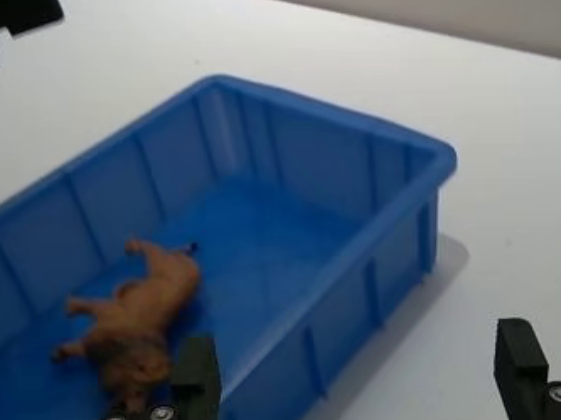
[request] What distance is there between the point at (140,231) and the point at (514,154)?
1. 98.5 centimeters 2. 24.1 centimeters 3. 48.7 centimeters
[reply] 2. 24.1 centimeters
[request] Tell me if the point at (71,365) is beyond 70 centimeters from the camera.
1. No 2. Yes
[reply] 1. No
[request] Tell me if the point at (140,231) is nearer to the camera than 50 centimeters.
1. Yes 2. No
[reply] 1. Yes
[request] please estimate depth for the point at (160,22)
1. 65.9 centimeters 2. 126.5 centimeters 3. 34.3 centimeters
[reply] 1. 65.9 centimeters
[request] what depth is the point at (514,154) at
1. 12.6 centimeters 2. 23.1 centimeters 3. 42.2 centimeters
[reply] 3. 42.2 centimeters
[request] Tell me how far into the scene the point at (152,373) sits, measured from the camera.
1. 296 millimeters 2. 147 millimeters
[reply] 1. 296 millimeters
